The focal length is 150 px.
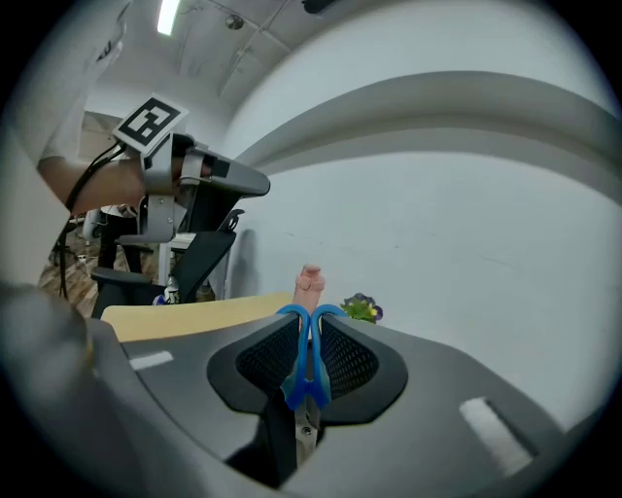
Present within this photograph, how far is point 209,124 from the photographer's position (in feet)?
5.642

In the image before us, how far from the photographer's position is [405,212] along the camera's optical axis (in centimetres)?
37.1

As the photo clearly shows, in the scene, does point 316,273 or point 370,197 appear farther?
point 370,197

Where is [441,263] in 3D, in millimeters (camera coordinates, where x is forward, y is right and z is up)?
(297, 324, -46)

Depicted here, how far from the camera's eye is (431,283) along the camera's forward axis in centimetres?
30.7

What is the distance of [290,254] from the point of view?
0.669 m

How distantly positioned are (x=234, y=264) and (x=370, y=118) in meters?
1.283

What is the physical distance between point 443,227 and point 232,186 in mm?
452

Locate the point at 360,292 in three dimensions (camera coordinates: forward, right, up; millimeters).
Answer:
(434, 149, -147)

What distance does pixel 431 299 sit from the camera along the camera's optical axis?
30.1cm

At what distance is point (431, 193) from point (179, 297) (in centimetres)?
115.5

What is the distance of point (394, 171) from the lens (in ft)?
1.307

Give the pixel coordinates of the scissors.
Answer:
(304, 368)

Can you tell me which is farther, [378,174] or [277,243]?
[277,243]

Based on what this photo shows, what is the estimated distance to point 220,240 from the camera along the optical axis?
0.731 m

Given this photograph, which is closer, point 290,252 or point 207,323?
point 207,323

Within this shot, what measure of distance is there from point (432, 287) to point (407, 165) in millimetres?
356

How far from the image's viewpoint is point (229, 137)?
1.417 metres
